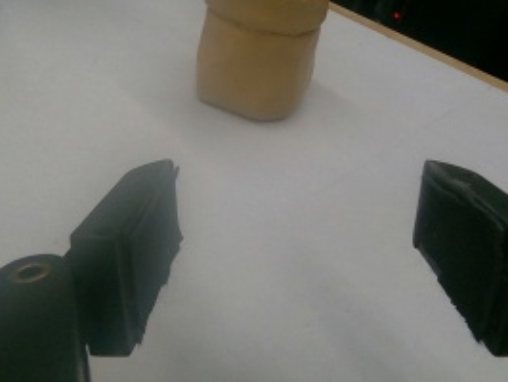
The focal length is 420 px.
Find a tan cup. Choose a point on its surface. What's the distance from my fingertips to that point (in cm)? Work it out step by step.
Where the fingertips would meet: at (297, 201), depth ≈ 11.2 cm
Tan cup: at (264, 21), depth ≈ 21.7 cm
Ahead = object depth - fingertip depth = 21.7 - 11.2 = 10.5 cm
Right of the fingertips ≈ -0.9 cm
Down from the fingertips ≈ -8.8 cm
Straight-line distance = √(ahead² + right² + down²) = √(10.5² + (-0.9)² + (-8.8)²) = 13.7 cm
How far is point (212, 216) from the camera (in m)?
0.19
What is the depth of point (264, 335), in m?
0.15
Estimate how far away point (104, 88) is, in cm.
25.4
